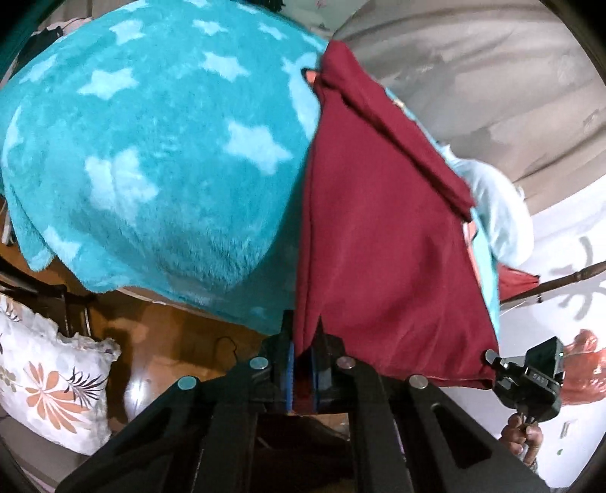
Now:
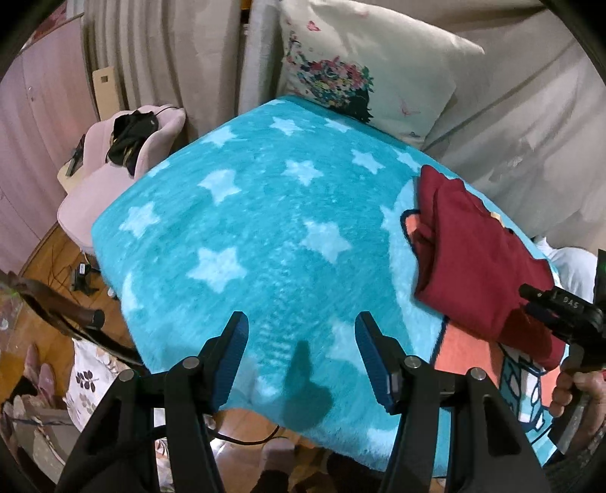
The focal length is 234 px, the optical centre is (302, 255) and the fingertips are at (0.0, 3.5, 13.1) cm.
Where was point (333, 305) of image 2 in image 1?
[229, 109]
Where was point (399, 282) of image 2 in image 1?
[299, 107]
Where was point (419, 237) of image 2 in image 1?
[321, 83]
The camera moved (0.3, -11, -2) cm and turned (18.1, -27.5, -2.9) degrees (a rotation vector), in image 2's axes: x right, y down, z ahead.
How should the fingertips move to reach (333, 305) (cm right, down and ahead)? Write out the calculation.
Match in image 1: (229, 109)
Lens distortion: too large to triangulate
Depth by eye: about 21.4 cm
Right of the camera = (x - centre x) * depth / focal length = (333 - 302) * 21.4 / 234 = 2.8 cm
Down from the camera = (y - centre y) * depth / focal length = (305 - 255) * 21.4 / 234 = 4.6 cm
Offset = (right, down, depth) - fingertips = (2.8, 4.6, 21.4) - (0.0, 3.5, 13.1) = (2.8, 1.1, 8.3) cm
Would the fingertips close on that exact spot? no
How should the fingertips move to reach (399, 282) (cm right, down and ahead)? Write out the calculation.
Match in image 1: (299, 107)
Lens distortion: too large to triangulate
Depth by eye: about 24.0 cm
Right of the camera: about 10.6 cm
Down from the camera: about 3.0 cm
Offset = (right, down, depth) - fingertips = (10.6, 3.0, 24.0) - (0.0, 3.5, 13.1) = (10.6, -0.5, 10.9) cm
Would the fingertips close on that exact spot? no
